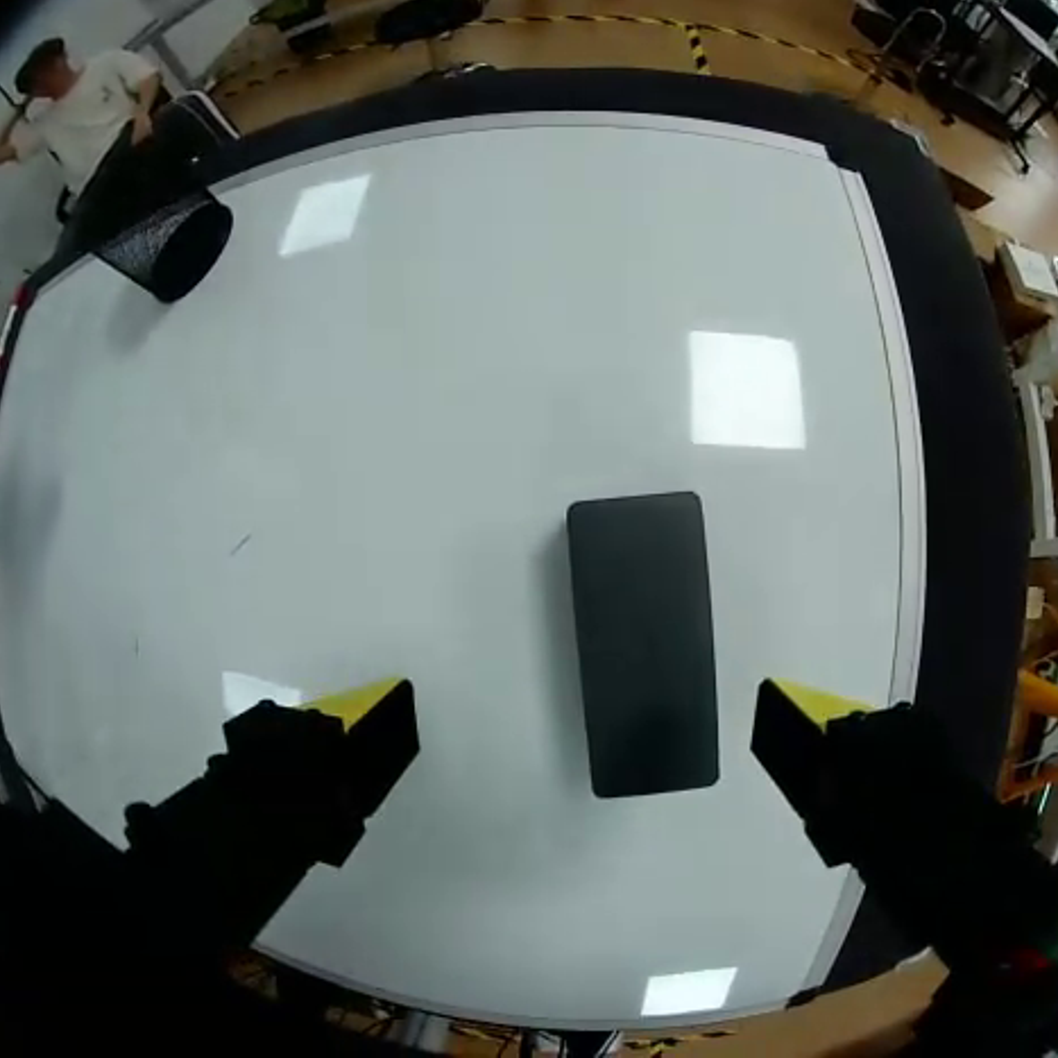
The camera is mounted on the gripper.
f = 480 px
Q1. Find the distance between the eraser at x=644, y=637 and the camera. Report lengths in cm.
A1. 15.3

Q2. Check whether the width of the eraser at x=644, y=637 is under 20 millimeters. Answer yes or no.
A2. no

